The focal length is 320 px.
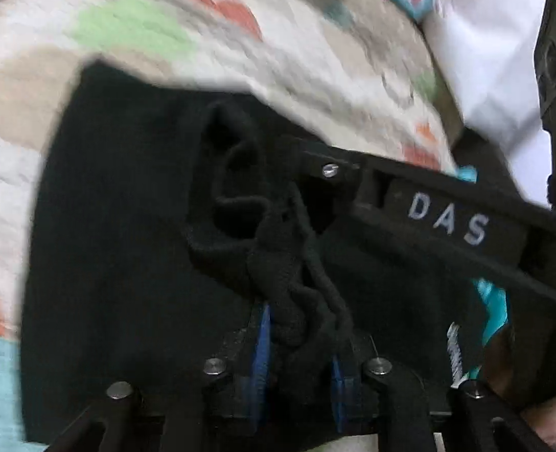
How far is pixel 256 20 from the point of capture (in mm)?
283

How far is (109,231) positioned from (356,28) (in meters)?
0.51

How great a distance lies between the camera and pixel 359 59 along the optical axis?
0.40 m

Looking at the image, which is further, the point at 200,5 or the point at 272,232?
the point at 200,5

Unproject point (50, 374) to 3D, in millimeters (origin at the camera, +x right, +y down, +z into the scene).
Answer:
(-88, 57, 88)

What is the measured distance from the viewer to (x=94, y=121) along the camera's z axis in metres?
0.14

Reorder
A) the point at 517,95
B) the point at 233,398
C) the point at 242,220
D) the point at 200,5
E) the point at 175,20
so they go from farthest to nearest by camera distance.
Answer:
1. the point at 517,95
2. the point at 200,5
3. the point at 175,20
4. the point at 242,220
5. the point at 233,398

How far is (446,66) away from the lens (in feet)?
1.61

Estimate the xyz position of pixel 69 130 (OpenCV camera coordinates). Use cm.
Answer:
(-10.7, -4.8, 12.9)

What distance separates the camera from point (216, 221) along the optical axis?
14.2 centimetres

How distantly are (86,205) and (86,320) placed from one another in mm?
50

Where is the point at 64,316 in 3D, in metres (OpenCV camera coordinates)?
(-0.086, 0.036, 0.102)

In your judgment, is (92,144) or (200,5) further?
(200,5)

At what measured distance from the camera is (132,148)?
0.462 ft

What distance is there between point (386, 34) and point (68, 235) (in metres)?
0.57

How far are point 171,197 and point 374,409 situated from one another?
0.394 feet

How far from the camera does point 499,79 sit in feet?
1.37

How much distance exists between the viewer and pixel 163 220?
13.7 centimetres

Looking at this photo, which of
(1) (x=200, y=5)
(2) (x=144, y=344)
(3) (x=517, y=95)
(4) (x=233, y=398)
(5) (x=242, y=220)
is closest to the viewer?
(4) (x=233, y=398)

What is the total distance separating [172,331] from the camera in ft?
0.40

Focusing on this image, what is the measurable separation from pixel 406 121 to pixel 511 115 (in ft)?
0.86

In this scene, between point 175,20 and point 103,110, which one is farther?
point 175,20

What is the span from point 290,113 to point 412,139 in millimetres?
199
